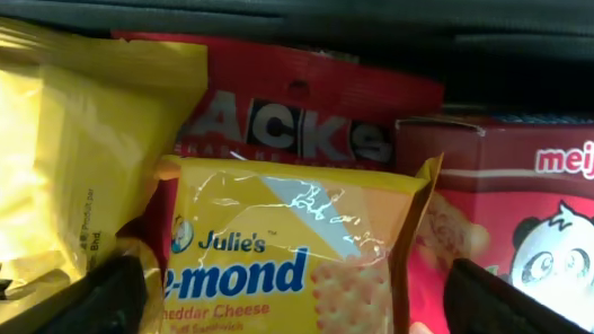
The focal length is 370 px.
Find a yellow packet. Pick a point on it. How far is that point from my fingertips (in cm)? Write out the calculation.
Where the fingertips would meet: at (287, 277), depth ≈ 9.5 cm
Yellow packet: at (69, 105), depth ≈ 8.0 cm
Forward = object depth - fingertip depth = 8.0 - 9.5 = -1.5 cm
Right of the fingertips ≈ -4.8 cm
Down from the fingertips ≈ -4.3 cm
Distance = sqrt(forward^2 + right^2 + down^2) = sqrt((-1.5)^2 + (-4.8)^2 + (-4.3)^2) = 6.6 cm
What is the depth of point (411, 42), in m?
0.103
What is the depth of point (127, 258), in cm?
9.2
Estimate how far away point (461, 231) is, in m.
0.094
